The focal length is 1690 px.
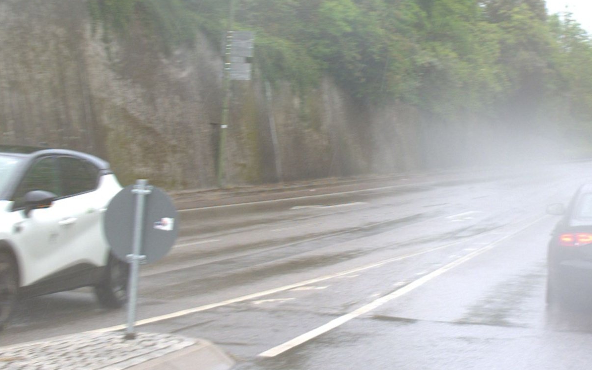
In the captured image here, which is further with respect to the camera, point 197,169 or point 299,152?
point 299,152

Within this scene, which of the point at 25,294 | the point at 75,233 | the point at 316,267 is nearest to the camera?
the point at 25,294

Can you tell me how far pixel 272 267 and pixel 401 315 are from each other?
16.4 feet

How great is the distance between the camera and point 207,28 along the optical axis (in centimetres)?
3982

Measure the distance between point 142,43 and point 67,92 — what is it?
444 cm

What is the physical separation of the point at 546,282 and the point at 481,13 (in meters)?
62.8

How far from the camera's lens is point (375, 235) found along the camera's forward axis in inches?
1125

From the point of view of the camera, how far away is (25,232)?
1422 centimetres

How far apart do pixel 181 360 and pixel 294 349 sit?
215 centimetres

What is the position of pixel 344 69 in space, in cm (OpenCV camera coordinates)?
(147, -353, 5169)

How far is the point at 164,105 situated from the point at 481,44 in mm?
34393

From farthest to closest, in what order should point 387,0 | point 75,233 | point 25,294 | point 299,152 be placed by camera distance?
point 387,0
point 299,152
point 75,233
point 25,294

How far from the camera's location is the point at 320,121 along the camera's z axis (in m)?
48.0

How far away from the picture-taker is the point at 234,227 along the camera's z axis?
2863cm

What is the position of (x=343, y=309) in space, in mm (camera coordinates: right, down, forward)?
(476, 1236, 16873)

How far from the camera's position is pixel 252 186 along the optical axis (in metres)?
40.4

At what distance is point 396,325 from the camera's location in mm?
15490

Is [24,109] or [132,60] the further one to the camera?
[132,60]

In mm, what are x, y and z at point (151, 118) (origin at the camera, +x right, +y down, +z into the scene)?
(-3089, -1426, 36146)

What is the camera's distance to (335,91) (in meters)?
50.0

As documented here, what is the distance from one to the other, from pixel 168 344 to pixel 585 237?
267 inches

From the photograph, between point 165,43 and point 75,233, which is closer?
point 75,233

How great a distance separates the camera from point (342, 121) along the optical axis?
50.4 metres
